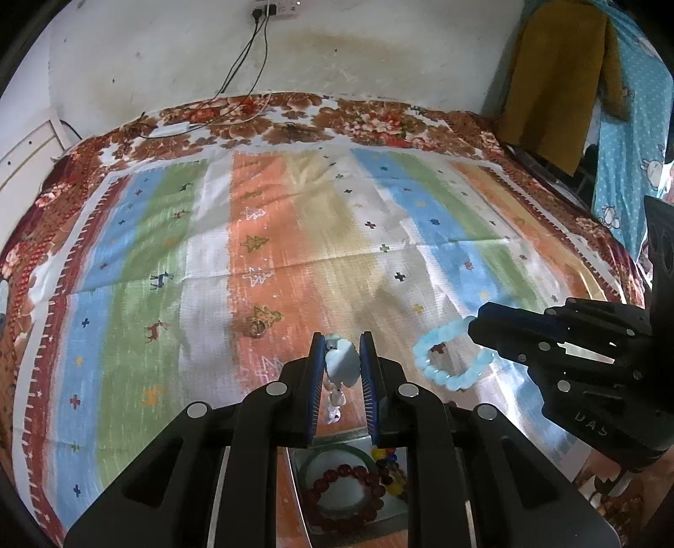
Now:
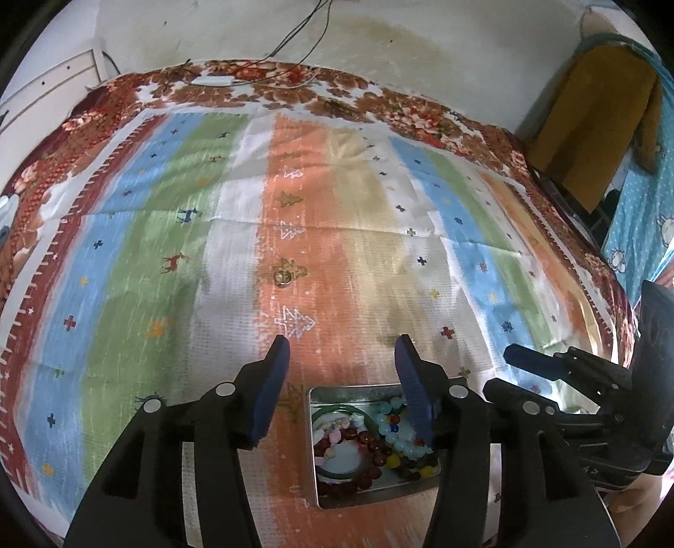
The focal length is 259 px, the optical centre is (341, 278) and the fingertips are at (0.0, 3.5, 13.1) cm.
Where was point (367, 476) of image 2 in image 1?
[370, 507]
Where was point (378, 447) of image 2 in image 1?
[377, 479]
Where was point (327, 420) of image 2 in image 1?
[321, 461]
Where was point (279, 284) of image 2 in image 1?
[255, 335]
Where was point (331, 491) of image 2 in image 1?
[338, 526]
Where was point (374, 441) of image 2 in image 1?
[370, 474]
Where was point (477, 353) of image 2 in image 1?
[473, 362]
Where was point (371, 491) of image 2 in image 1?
[378, 521]
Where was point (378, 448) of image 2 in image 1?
[377, 480]
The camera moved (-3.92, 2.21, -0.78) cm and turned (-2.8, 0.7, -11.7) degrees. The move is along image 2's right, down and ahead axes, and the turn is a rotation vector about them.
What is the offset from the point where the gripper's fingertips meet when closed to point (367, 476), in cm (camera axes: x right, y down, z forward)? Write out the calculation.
Match in image 1: (370, 507)
Lens distortion: too large to triangulate
Depth ≈ 17.7 cm
Right of the camera ≈ 2.3 cm
Down from the camera ≈ 17.2 cm
Offset = (right, down, depth) - fingertips = (2.3, 17.2, 17.7) - (0.0, 3.5, 13.1) = (2.3, 13.7, 4.6) cm
Between the fingers? no
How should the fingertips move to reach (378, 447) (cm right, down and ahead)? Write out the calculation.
Match in image 1: (377, 479)
Lens distortion: too large to triangulate
Depth ≈ 19.4 cm
Right of the camera ≈ 3.3 cm
Down from the camera ≈ 15.1 cm
Offset = (right, down, depth) - fingertips = (3.3, 15.1, 19.4) - (0.0, 3.5, 13.1) = (3.3, 11.6, 6.3) cm
Between the fingers? no
